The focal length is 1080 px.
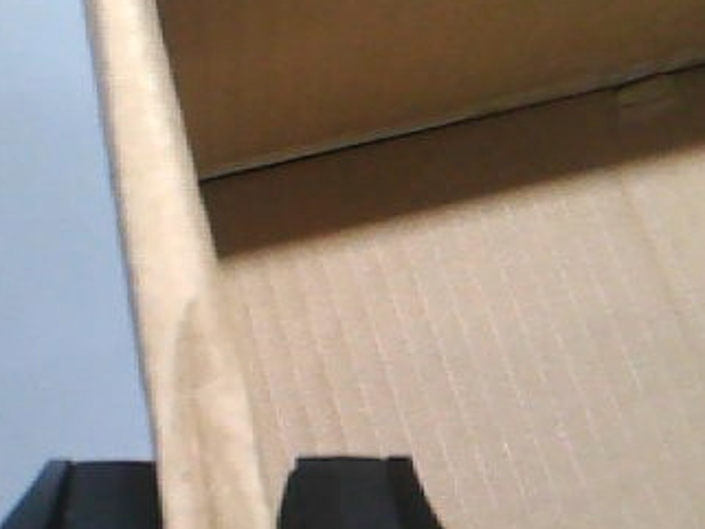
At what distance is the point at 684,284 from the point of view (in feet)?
1.116

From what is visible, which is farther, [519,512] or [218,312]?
[519,512]

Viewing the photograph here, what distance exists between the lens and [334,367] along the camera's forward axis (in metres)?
0.317

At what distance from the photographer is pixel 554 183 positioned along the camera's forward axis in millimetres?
346

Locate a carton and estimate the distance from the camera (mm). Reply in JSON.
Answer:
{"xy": [519, 288], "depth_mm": 330}

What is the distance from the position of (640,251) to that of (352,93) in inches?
3.95

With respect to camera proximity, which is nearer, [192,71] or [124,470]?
[124,470]

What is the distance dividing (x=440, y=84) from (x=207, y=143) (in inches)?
2.78

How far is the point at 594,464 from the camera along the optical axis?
32.0 cm

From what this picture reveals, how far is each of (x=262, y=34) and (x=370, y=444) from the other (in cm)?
11.7

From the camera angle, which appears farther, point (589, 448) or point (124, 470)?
point (589, 448)

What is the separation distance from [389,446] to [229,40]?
121mm

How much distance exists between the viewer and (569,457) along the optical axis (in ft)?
1.046

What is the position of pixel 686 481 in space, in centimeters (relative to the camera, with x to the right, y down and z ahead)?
(9.3, 6.1, 32.6)

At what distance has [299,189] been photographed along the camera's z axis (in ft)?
1.105

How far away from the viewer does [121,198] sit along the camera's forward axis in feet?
0.386

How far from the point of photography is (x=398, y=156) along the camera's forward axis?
0.344 meters

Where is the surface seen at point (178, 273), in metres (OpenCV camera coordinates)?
(-0.018, 0.001, 0.110)
